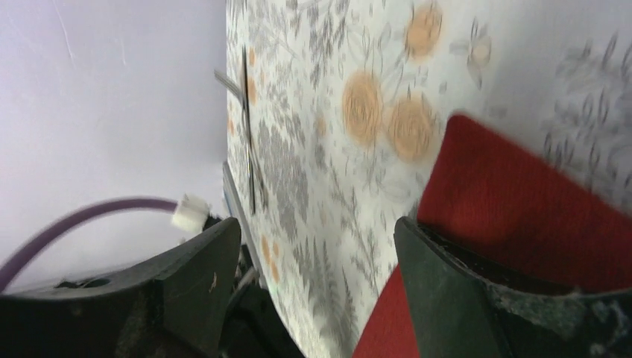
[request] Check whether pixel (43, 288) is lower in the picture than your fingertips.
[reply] yes
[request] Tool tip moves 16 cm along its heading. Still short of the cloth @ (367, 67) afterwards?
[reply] no
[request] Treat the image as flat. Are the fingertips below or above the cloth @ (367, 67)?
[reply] below
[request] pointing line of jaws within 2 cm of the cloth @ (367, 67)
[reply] no
